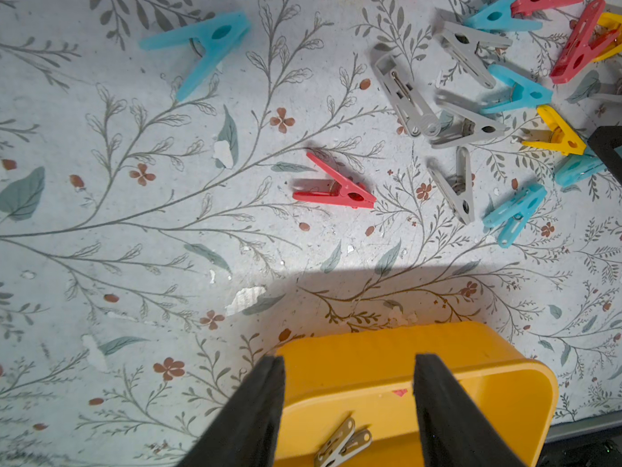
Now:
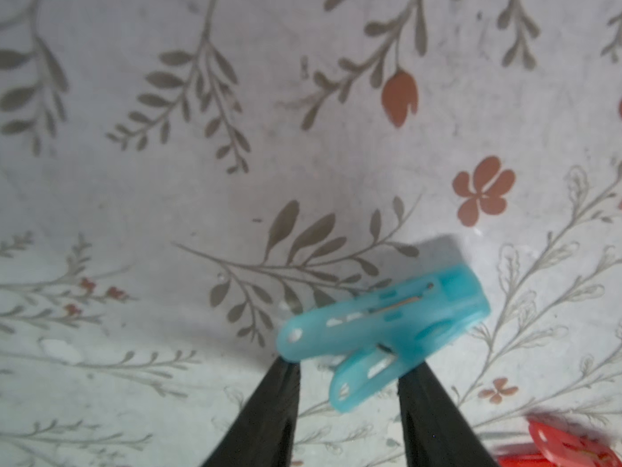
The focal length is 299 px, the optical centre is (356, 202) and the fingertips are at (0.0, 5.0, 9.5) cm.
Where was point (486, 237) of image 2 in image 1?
out of view
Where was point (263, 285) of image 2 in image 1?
out of view
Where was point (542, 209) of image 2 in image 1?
out of view
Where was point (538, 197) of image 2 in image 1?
out of view
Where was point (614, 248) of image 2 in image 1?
[319, 13]
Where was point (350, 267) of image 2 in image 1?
out of view
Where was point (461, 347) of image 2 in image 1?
[250, 73]
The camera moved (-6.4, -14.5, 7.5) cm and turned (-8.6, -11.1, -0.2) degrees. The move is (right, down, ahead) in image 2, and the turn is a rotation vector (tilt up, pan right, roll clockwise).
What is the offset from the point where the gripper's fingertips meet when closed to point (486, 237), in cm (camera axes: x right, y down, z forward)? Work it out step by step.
Same point in image 1: out of view, so can't triangulate
Depth by eye ≈ 8.2 cm
Right of the camera = (x − centre x) × depth / focal length = (486 − 356) × 8.2 / 299 = 3.6 cm
Down from the camera = (y − centre y) × depth / focal length = (237 − 202) × 8.2 / 299 = 1.0 cm
From the fingertips = (right, down, depth) − fingertips = (3.6, 1.0, 8.2) − (0.0, 5.0, 9.5) = (3.6, -4.0, -1.3) cm
Between the fingers? no
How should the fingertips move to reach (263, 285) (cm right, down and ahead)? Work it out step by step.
Same point in image 1: out of view, so can't triangulate
Depth by eye ≈ 8.3 cm
Right of the camera = (x − centre x) × depth / focal length = (263 − 356) × 8.3 / 299 = -2.6 cm
Down from the camera = (y − centre y) × depth / focal length = (285 − 202) × 8.3 / 299 = 2.3 cm
From the fingertips = (right, down, depth) − fingertips = (-2.6, 2.3, 8.3) − (0.0, 5.0, 9.5) = (-2.6, -2.7, -1.2) cm
Between the fingers? no
